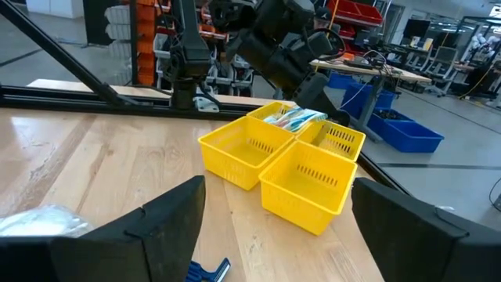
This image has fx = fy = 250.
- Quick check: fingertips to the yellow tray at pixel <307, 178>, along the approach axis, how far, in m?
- 0.308m
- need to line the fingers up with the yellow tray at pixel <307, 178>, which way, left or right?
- Right
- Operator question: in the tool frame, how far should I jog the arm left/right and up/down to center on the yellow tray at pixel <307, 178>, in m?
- 0.089m right, 0.168m down
